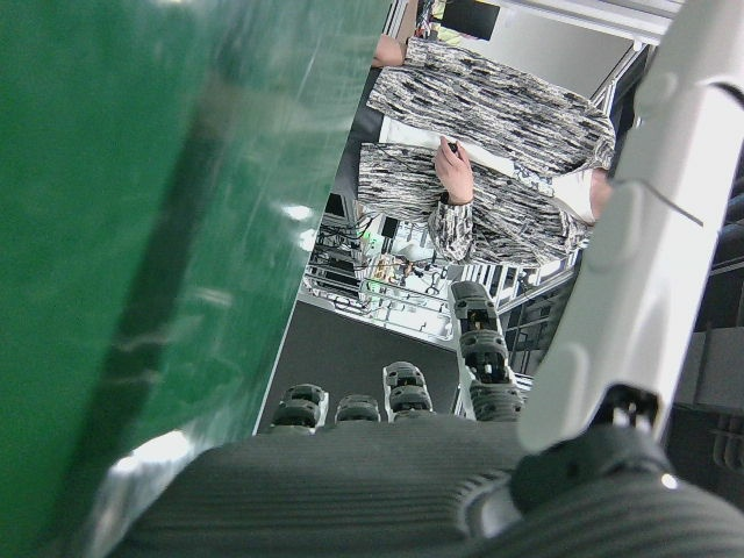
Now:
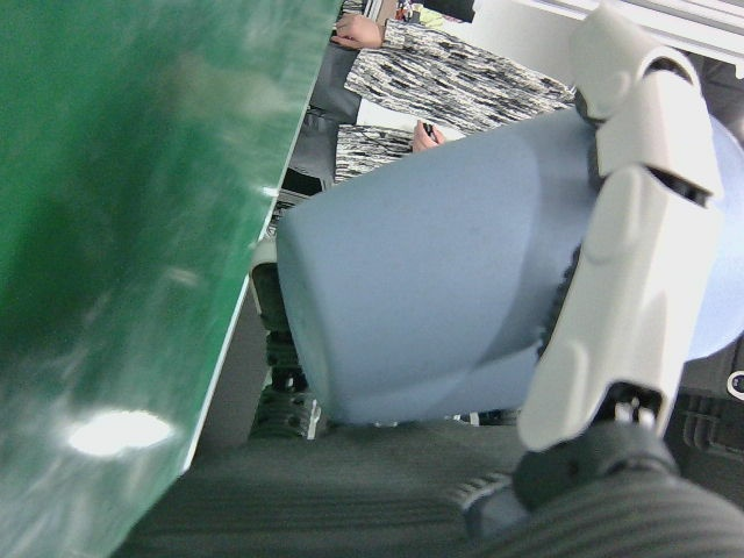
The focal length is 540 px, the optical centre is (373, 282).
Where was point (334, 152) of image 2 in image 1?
[356, 170]
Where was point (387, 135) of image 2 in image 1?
[410, 152]
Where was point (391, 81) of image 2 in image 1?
[413, 99]
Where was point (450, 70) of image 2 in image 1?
[472, 86]
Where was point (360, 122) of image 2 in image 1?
[383, 140]
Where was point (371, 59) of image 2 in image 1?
[393, 77]
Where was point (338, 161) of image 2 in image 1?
[361, 178]
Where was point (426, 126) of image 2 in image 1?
[449, 142]
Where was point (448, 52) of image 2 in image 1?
[469, 69]
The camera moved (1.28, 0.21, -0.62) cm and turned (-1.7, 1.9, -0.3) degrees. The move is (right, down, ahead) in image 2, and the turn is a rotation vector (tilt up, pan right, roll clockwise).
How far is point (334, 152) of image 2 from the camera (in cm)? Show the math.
Match in image 1: (356, 170)
Lens distortion: small
With the camera's turn undone = (356, 170) rotated by (1.7, -1.9, 0.3) degrees = (339, 153)
Parallax in x = 339 - 334 = 5 px, too small to triangulate
Estimated depth ≈ 132.0 cm
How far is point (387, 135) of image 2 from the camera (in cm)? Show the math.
Match in image 1: (410, 152)
Lens distortion: small
With the camera's turn undone = (410, 152) rotated by (1.7, -1.9, 0.3) degrees = (393, 135)
Parallax in x = 393 - 387 = 6 px, too small to triangulate
Estimated depth ≈ 128.4 cm
